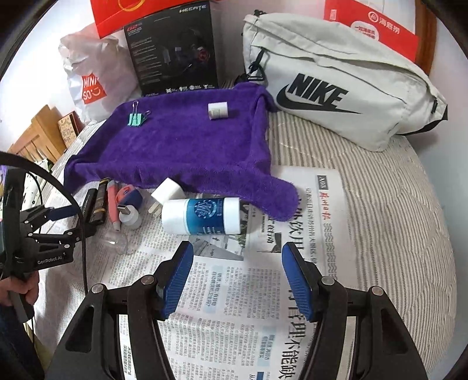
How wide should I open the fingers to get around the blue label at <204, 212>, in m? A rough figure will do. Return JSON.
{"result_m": 0.03}
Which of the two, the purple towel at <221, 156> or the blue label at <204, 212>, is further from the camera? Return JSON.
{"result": "purple towel"}
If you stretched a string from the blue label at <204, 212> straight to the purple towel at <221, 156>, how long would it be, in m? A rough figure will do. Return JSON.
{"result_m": 0.11}
